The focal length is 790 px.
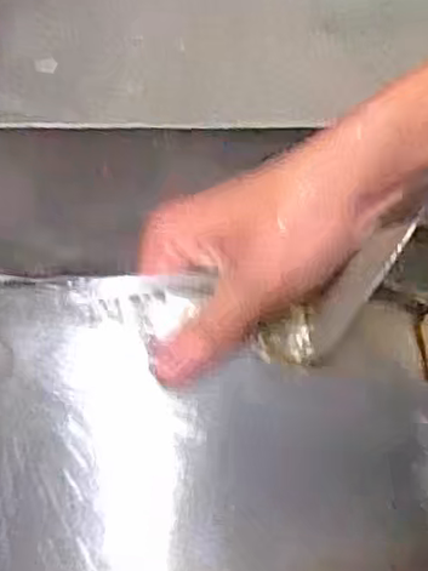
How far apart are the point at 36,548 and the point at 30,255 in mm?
488

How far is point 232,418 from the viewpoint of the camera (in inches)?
13.16

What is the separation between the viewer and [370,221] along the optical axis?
0.35 meters

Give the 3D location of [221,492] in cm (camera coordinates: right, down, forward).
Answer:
(0.3, 8.8, 32.8)

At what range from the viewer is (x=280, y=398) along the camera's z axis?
34.6 cm

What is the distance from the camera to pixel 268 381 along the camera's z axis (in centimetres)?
34.6

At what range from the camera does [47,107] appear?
60.6 centimetres

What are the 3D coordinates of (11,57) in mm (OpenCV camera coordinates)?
(-154, -172, 606)

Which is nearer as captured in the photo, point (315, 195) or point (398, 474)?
point (315, 195)

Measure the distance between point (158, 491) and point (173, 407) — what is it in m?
0.04

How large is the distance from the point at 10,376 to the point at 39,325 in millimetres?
26

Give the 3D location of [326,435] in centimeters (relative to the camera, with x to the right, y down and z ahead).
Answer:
(5.1, 6.8, 35.6)

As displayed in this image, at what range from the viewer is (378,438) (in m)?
0.37

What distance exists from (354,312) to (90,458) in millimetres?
132

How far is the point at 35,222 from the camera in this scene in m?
0.74

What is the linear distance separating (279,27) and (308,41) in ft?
0.18

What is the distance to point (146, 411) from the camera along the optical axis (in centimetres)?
32.9

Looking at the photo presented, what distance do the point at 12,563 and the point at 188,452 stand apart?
8.9 cm

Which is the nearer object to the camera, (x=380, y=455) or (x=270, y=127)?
(x=380, y=455)

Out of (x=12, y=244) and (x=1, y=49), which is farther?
(x=12, y=244)

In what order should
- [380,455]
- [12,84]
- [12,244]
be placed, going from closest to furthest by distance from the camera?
1. [380,455]
2. [12,84]
3. [12,244]

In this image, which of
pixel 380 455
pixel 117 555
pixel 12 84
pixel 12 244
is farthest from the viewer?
pixel 12 244

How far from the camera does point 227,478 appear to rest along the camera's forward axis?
330mm
